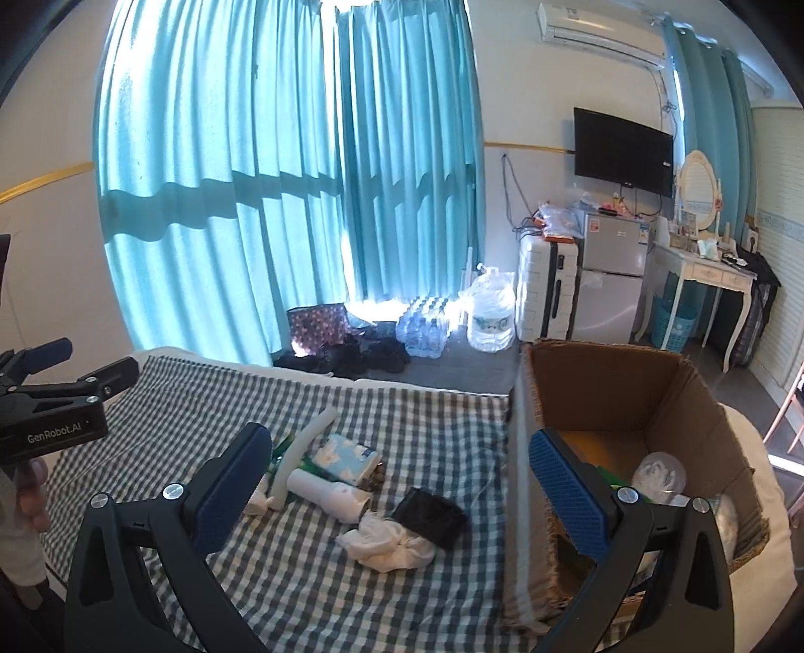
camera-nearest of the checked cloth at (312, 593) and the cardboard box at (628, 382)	checked cloth
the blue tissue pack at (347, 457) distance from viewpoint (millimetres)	355
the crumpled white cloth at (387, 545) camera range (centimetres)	23.9
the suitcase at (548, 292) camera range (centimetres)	144.9
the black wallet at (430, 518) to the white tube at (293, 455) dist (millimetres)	190
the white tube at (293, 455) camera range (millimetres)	361
